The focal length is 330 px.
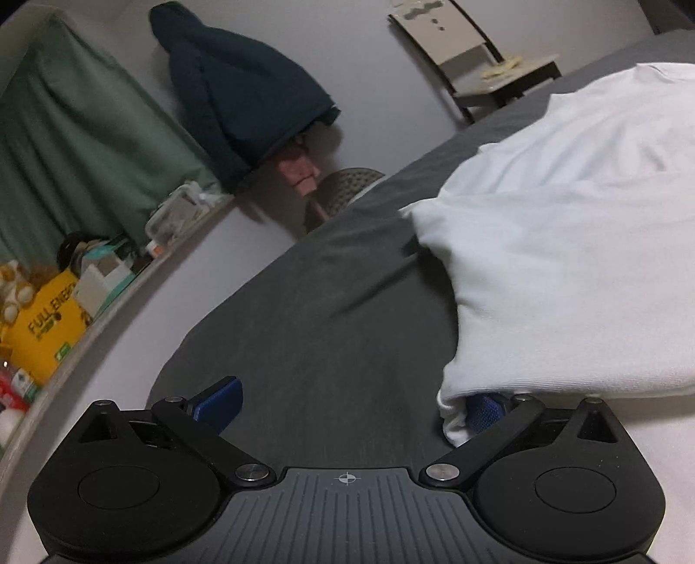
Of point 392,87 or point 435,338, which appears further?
point 392,87

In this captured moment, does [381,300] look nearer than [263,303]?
Yes

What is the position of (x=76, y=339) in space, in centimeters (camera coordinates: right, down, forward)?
(-79.0, 11.4, 72.0)

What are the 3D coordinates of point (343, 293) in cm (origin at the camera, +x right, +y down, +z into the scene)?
(0.1, -0.7, 30.2)

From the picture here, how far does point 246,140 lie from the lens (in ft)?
3.302

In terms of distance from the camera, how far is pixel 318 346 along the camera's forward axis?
0.860 ft

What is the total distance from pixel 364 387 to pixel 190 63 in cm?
125.5

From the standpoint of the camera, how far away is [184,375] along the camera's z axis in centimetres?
42.5

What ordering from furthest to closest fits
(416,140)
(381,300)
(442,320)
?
1. (416,140)
2. (381,300)
3. (442,320)

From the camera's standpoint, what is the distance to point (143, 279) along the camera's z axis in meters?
0.618

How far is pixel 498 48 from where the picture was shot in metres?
1.106

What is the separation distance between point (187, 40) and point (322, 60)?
62.8cm

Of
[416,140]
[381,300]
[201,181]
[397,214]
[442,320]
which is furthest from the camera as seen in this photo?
[416,140]

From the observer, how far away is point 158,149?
93.4 centimetres

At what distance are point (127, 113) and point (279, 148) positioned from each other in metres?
0.603

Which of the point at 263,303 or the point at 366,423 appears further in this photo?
the point at 263,303

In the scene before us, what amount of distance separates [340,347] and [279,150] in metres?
1.081

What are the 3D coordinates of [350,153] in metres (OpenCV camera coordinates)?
(0.036, -0.706, 1.459)

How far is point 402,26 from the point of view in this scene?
106.3cm

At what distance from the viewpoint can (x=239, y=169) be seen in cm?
105.5

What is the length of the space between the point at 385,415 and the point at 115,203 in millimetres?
1327

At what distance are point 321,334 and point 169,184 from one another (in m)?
1.058

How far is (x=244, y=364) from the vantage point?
325 mm
